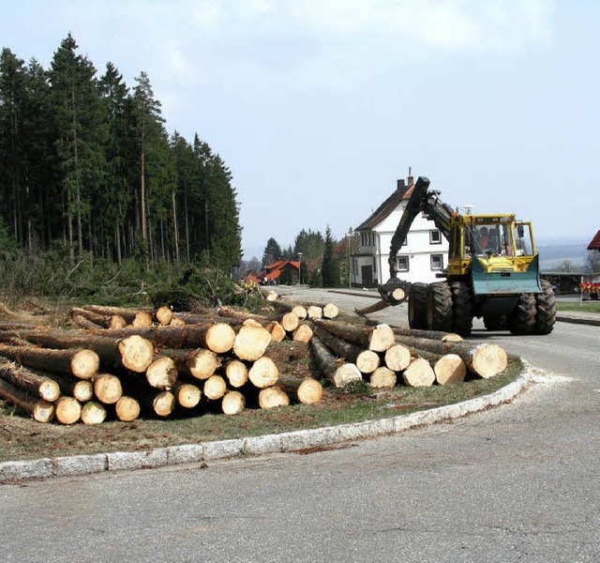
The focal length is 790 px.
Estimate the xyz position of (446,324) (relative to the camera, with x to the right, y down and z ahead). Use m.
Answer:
(3.61, 1.05, 19.44)

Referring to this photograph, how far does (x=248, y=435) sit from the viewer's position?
840 centimetres

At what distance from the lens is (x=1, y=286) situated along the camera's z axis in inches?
1076

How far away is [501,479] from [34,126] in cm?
5595

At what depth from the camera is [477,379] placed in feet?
38.2

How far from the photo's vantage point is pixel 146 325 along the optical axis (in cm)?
1900

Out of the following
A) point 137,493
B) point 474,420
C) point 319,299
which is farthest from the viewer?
point 319,299

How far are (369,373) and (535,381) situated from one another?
2.55 m

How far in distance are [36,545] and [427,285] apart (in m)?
16.2

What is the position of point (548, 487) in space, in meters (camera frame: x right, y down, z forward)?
(2.00, 1.65, 6.35)

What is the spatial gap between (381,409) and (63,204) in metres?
51.3

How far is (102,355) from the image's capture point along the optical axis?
10609mm

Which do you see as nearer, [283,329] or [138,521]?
[138,521]

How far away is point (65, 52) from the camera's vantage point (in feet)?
177

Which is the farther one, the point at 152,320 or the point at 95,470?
the point at 152,320

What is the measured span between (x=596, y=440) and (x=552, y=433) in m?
0.51

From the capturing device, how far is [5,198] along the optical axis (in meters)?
60.9

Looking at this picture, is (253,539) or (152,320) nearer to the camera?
(253,539)

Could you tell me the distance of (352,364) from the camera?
11.4m

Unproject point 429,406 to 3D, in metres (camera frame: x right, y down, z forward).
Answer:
(1.58, 1.53, 9.64)

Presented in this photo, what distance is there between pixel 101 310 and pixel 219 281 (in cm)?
409

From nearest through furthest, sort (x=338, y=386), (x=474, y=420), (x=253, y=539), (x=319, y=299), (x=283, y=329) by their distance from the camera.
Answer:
(x=253, y=539), (x=474, y=420), (x=338, y=386), (x=283, y=329), (x=319, y=299)

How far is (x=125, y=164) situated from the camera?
61.3 m
